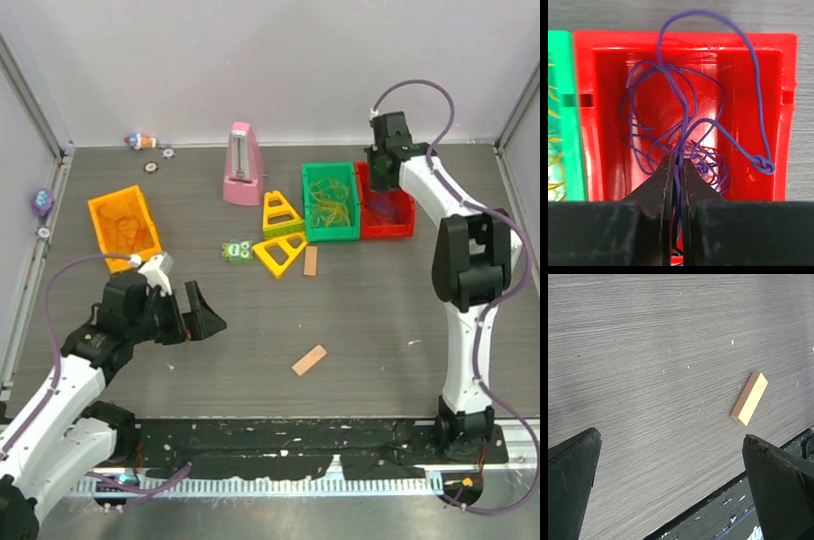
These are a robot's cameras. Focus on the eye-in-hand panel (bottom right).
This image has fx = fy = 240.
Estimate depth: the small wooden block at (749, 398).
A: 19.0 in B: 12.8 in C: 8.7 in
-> B
